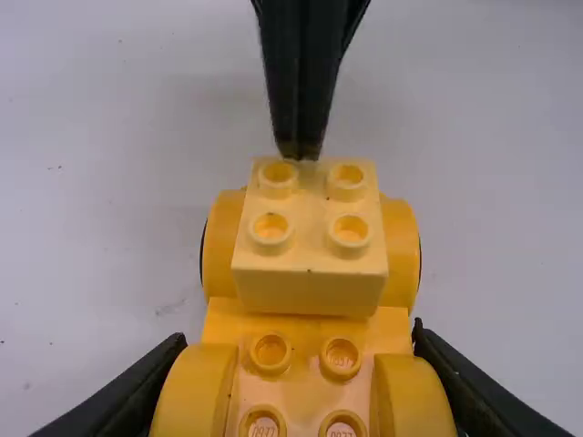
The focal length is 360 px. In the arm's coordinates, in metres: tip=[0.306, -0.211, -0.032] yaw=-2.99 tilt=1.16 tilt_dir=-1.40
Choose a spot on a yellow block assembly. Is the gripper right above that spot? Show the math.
Yellow block assembly: pixel (309, 294)
Where the gripper would land: (301, 350)
Error right in the picture ~ 0.002 m
Error up in the picture ~ 0.003 m
Picture right, in the arm's axes = (cos(yaw), sin(yaw)) = (cos(-2.99), sin(-2.99)) = (-0.989, -0.151)
Picture up, in the arm's axes = (-sin(yaw), cos(yaw)) = (0.151, -0.989)
Move = error right * picture right + error up * picture up = 0.002 * (-0.989, -0.151) + 0.003 * (0.151, -0.989) = (-0.002, -0.003) m
New position = tip + move = (0.306, -0.211) + (-0.002, -0.003) = (0.304, -0.214) m
Length of the move = sqrt((-0.002)**2 + (-0.003)**2) = 0.004 m
Lined up (within 0.02 m)? 0.004 < 0.02, so yes
